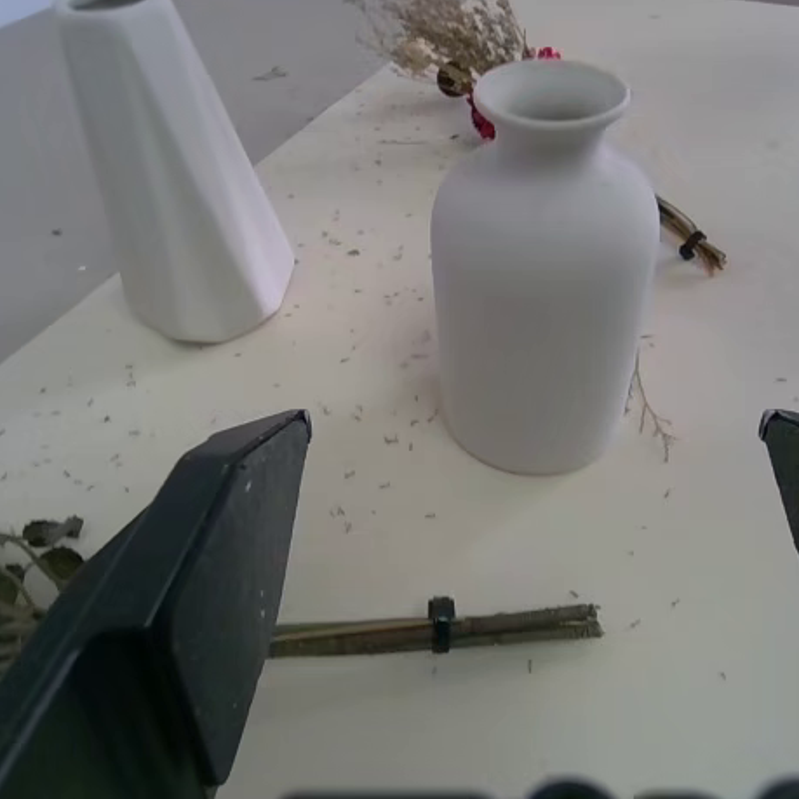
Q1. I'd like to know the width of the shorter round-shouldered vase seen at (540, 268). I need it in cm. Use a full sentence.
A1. Measured across, the shorter round-shouldered vase seen at (540, 268) comes to 7.0 centimeters.

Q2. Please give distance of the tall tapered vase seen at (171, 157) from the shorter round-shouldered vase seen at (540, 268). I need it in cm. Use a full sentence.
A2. In the real scene, the tall tapered vase seen at (171, 157) and the shorter round-shouldered vase seen at (540, 268) are separated by 15.9 centimeters, point to point.

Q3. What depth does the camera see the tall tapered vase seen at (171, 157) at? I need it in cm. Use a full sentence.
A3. The camera sees the tall tapered vase seen at (171, 157) at a depth of 26.5 centimeters.

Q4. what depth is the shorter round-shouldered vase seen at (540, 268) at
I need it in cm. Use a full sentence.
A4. From the lens, the shorter round-shouldered vase seen at (540, 268) is about 20.3 centimeters away.

